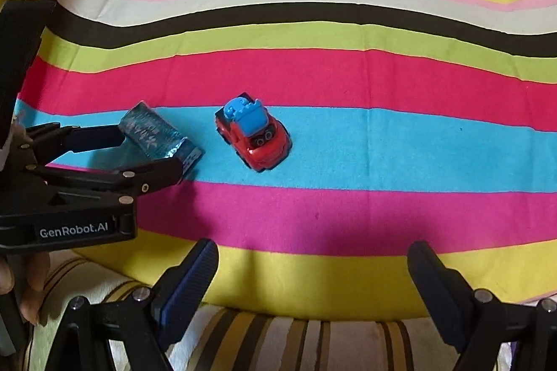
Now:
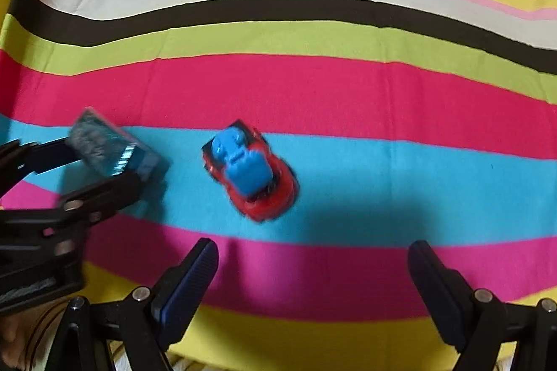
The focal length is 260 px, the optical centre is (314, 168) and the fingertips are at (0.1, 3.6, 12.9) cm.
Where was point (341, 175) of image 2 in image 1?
[327, 135]
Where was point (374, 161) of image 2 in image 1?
[354, 124]
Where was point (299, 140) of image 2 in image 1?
[294, 110]
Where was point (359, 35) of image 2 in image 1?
[343, 31]
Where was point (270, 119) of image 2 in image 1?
[270, 96]
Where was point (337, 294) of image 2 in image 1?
[326, 231]
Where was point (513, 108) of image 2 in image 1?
[483, 84]
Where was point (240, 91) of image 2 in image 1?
[246, 77]
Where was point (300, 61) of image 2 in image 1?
[294, 53]
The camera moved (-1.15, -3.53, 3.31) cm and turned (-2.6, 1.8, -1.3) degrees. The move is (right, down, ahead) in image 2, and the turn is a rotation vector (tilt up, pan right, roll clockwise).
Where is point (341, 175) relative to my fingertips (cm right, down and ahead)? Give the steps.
Same point in image 1: (327, 135)
Lens distortion: small
Without the rotation = (327, 135) rotated by (2.6, -1.8, 1.3) degrees = (320, 123)
Shift in y = 123 - 175 = -52 px
Pixels from centre = 123 - 168 = -45 px
Depth = (focal length * move down - pixels from centre * move ahead) / shift = (260 * (-3.53) - (-45) * 3.31) / (-52) = (-917.8 - (-148.95)) / (-52) = -768.85 / (-52) = 14.8 cm
Right of the camera = (x - centre x) * depth / focal length = (341 - 314) * 14.8 / 260 = 1.5 cm
Down from the camera = (y - centre y) * depth / focal length = (175 - 168) * 14.8 / 260 = 0.4 cm
From the fingertips = (right, down, depth) - fingertips = (1.5, 0.4, 14.8) - (0.1, 3.6, 12.9) = (1.4, -3.2, 1.9) cm
Would closing now pinch that exact spot? no
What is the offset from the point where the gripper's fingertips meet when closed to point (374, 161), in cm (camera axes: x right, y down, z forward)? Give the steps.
Same point in image 1: (354, 124)
Lens distortion: small
Without the rotation = (354, 124) rotated by (2.6, -1.8, 1.3) degrees = (347, 113)
Shift in y = 113 - 161 = -48 px
Pixels from centre = 113 - 168 = -55 px
Depth = (focal length * move down - pixels from centre * move ahead) / shift = (260 * (-3.53) - (-55) * 3.31) / (-48) = (-917.8 - (-182.05)) / (-48) = -735.75 / (-48) = 15.3 cm
Right of the camera = (x - centre x) * depth / focal length = (374 - 314) * 15.3 / 260 = 3.5 cm
Down from the camera = (y - centre y) * depth / focal length = (161 - 168) * 15.3 / 260 = -0.4 cm
From the fingertips = (right, down, depth) - fingertips = (3.5, -0.4, 15.3) - (0.1, 3.6, 12.9) = (3.4, -4.0, 2.4) cm
Would closing now pinch that exact spot? no
